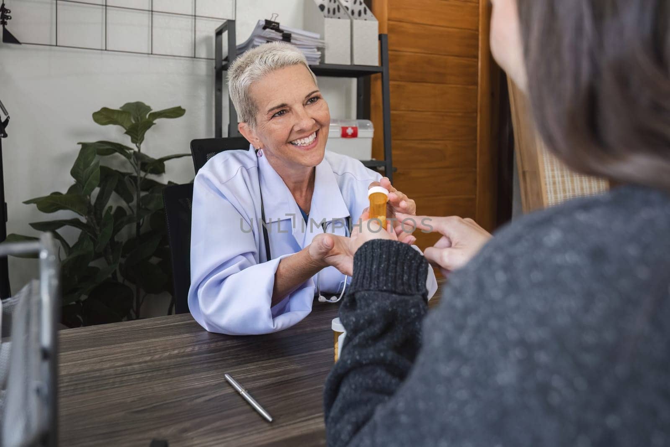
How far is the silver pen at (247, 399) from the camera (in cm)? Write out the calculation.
Edges: (224, 373), (271, 422)
True span across the view ≈ 9.6 cm
Span in pixels = √((271 - 224)² + (422 - 373)²) = 68 px
Focal length ≈ 560 px
Distance = focal length · true span / span in pixels = 560 · 9.6 / 68 = 79.1 cm
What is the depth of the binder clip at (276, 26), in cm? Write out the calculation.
Edges: (272, 14), (290, 41)
True span across the view ≈ 14.2 cm
Span in pixels = √((290 - 272)² + (41 - 14)²) = 32 px
Distance = focal length · true span / span in pixels = 560 · 14.2 / 32 = 248.5 cm
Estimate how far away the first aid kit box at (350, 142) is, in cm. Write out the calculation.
Edges: (327, 140), (372, 139)
True span across the view ≈ 22.3 cm
Span in pixels = √((372 - 327)² + (140 - 139)²) = 45 px
Distance = focal length · true span / span in pixels = 560 · 22.3 / 45 = 277.5 cm
